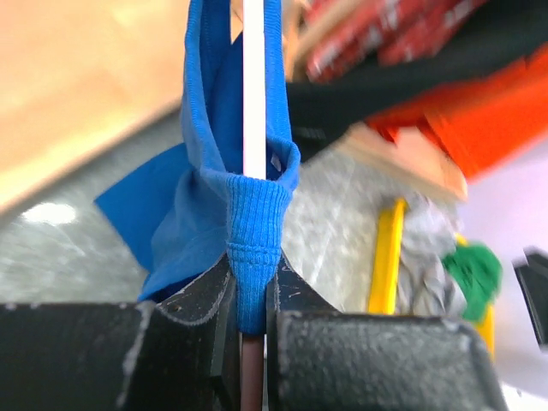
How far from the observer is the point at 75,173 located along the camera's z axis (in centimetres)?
39.0

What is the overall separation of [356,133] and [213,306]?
2.162ft

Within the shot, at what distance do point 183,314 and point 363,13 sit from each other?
0.481 meters

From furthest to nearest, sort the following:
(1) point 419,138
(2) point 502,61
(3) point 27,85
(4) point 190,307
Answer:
(1) point 419,138 → (3) point 27,85 → (2) point 502,61 → (4) point 190,307

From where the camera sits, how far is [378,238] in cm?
66.5

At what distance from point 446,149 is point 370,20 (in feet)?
0.658

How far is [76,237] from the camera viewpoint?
1.246 feet

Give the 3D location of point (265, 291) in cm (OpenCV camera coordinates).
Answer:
(-0.2, 2.3, 9.2)

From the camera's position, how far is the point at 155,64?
0.466m

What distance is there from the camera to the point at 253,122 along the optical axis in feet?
0.374

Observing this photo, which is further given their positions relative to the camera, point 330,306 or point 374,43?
point 374,43

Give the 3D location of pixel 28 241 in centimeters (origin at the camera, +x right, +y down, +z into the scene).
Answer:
(-26.1, 3.7, 35.4)

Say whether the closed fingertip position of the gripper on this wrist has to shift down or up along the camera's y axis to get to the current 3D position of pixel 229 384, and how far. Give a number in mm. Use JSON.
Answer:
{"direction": "down", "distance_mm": 17}

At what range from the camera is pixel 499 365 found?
29.59 inches

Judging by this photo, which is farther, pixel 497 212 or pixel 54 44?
pixel 497 212

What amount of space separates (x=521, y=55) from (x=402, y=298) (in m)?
0.442

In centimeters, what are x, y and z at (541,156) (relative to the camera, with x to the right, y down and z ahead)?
(62.8, -12.0, 77.4)

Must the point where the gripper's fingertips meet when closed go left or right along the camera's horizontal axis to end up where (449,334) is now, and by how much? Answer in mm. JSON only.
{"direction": "right", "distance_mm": 24}

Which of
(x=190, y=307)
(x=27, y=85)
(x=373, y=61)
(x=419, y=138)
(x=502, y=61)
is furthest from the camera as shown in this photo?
(x=419, y=138)

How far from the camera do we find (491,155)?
426mm

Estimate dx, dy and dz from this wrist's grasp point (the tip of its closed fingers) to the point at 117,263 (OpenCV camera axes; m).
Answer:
(-0.180, 0.049, 0.250)

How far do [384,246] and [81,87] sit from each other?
0.551 metres

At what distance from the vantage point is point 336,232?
613 mm

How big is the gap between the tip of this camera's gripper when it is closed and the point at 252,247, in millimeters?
47

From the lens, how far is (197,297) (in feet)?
0.274

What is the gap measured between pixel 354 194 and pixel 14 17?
56.9cm

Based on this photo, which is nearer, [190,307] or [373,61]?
[190,307]
